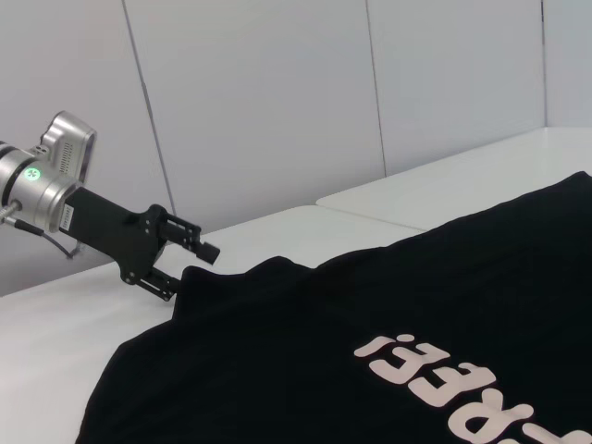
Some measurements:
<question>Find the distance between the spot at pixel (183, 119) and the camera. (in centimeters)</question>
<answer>Approx. 84.1cm.</answer>
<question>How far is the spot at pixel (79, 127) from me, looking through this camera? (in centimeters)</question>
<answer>Approx. 60.2cm.</answer>
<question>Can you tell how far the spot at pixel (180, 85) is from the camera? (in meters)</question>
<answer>Approx. 0.829m.</answer>
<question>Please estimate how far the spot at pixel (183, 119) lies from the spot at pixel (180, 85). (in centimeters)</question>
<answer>Approx. 4.9cm.</answer>
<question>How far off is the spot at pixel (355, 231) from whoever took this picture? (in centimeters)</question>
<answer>Approx. 72.4cm.</answer>
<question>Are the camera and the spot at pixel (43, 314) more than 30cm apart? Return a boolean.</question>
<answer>True</answer>
